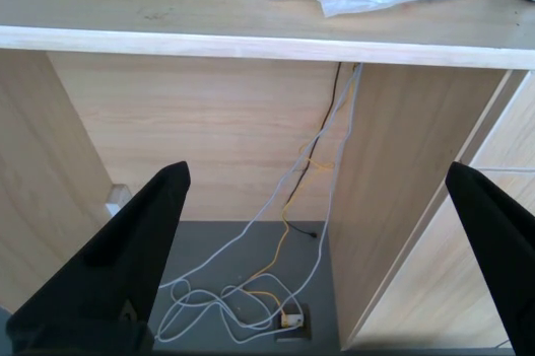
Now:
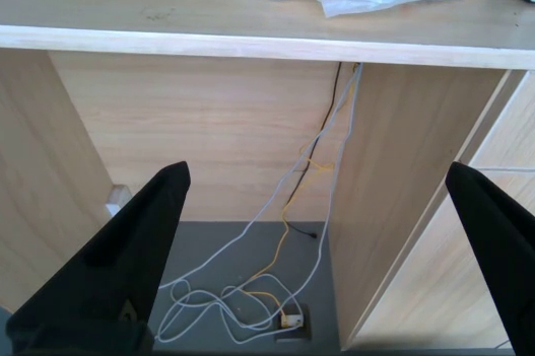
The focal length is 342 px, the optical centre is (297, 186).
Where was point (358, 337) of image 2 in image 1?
[359, 336]
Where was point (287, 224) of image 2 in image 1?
[287, 224]
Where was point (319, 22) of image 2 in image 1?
[318, 22]
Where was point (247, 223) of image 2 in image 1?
[247, 223]
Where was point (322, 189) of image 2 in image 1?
[322, 188]
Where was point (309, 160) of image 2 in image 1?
[308, 160]
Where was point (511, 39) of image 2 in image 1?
[512, 38]
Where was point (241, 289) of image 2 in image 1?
[241, 289]
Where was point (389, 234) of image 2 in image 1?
[389, 234]
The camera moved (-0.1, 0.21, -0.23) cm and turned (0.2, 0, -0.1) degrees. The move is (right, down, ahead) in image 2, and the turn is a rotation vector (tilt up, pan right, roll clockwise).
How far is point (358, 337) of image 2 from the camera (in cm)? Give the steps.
In image 1: (359, 336)
Lens distortion: small
Corrected for the turn = (359, 336) rotated by (-0.2, 0, 0.1) degrees = (359, 338)
Shift in x = 359 - 358 = 1 px, too small to triangulate
Depth ~ 83.8 cm
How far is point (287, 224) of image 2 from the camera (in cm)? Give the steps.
In image 1: (287, 224)
Lens distortion: small
Corrected for the turn = (287, 224) rotated by (-0.2, 0, 0.1) degrees = (287, 225)
Shift in y = 225 - 224 = 1 px, too small to triangulate
Depth ~ 125.3 cm
